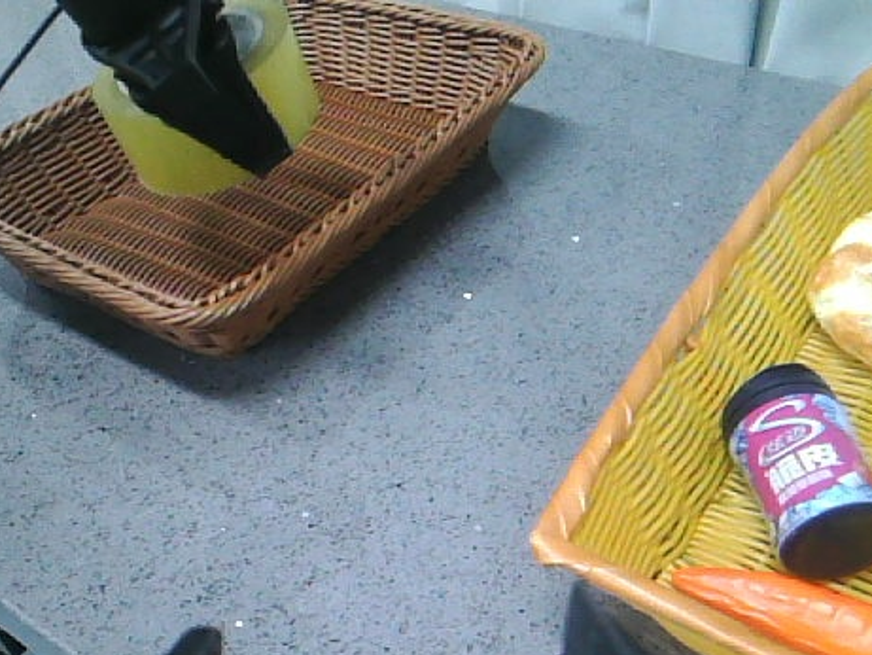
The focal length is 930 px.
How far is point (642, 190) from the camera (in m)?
0.60
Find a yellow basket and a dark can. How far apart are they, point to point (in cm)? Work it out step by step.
Yellow basket: pixel (653, 500), depth ≈ 37.8 cm
Dark can: pixel (787, 430), depth ≈ 37.4 cm
Offset across the image ≈ 5.9 cm
Depth offset = 37.8 − 37.4 = 0.4 cm
Straight-line distance = √(offset across the image² + depth offset²) = √(5.9² + 0.4²) = 5.9 cm
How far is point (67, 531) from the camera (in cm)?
43.7
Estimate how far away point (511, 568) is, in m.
0.40
